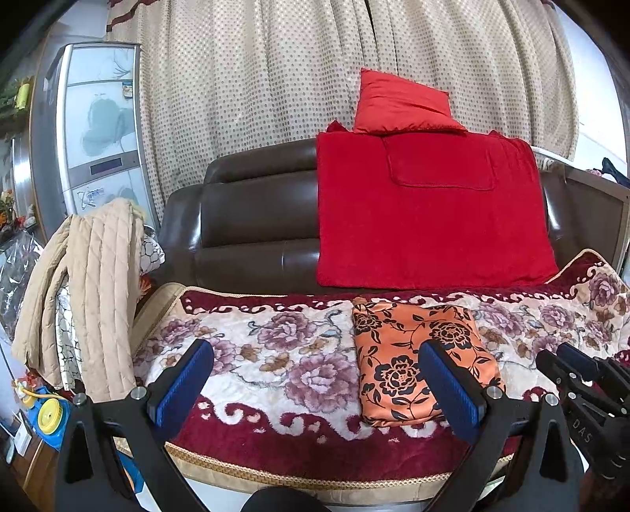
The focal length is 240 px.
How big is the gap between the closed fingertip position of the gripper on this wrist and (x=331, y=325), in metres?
0.40

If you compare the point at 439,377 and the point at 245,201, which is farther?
the point at 245,201

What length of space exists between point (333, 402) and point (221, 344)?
1.013ft

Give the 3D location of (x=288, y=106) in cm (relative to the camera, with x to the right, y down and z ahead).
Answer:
(-10.5, -69.1, 83.7)

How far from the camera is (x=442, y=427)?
273 mm

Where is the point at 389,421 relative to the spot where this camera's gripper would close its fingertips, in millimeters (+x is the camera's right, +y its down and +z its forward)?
(108, 178, 152)

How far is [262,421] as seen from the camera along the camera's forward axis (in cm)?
33.6

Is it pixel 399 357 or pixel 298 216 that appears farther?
pixel 298 216

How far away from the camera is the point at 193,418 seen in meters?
0.34

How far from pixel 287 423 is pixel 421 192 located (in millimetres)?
713

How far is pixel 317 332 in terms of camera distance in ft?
1.70

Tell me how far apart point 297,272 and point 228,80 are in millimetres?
908

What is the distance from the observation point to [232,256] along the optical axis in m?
0.77

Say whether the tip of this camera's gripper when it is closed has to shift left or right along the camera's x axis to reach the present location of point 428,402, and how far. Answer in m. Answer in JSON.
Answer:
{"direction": "right", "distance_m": 0.161}

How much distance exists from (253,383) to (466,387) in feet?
1.36

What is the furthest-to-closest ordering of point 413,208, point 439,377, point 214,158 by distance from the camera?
point 214,158 → point 413,208 → point 439,377

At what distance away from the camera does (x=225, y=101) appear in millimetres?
818

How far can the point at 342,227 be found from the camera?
27.64 inches

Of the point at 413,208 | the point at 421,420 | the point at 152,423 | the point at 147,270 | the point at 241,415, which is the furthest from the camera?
the point at 413,208

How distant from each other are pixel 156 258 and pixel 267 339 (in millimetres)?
434

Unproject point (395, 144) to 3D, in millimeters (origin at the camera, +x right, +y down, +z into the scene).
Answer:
(276, -430, 708)

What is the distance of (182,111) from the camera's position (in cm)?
82.9

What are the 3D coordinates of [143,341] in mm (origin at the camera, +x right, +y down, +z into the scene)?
(-485, 201, 540)

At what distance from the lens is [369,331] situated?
0.42 m

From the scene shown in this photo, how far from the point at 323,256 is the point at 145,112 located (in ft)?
3.82

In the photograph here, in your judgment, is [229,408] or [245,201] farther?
[245,201]

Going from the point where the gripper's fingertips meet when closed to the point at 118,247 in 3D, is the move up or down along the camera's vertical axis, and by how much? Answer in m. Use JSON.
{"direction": "up", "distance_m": 0.090}
